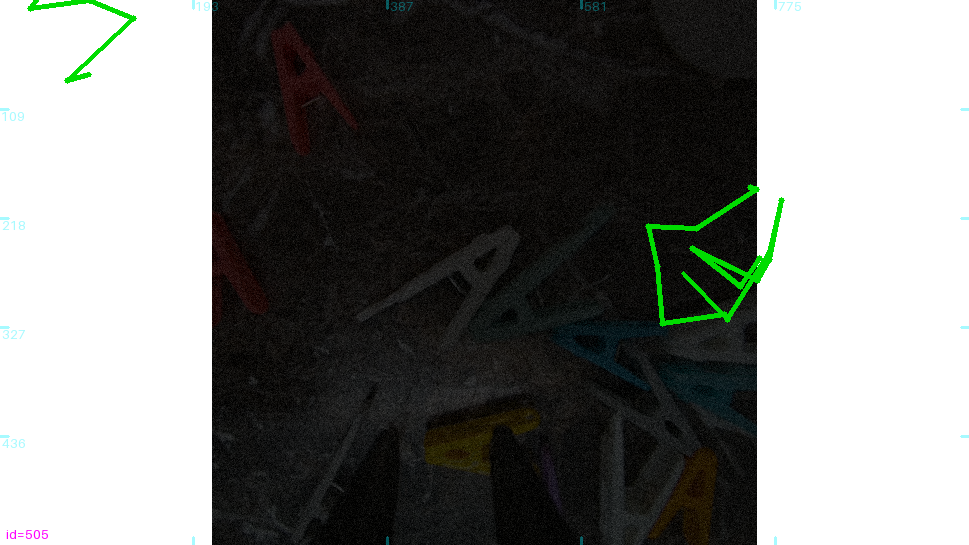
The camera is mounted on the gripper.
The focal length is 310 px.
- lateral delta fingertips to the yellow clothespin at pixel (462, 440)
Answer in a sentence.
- The left-right offset of the yellow clothespin at pixel (462, 440) with respect to the end effector is 8 millimeters right.
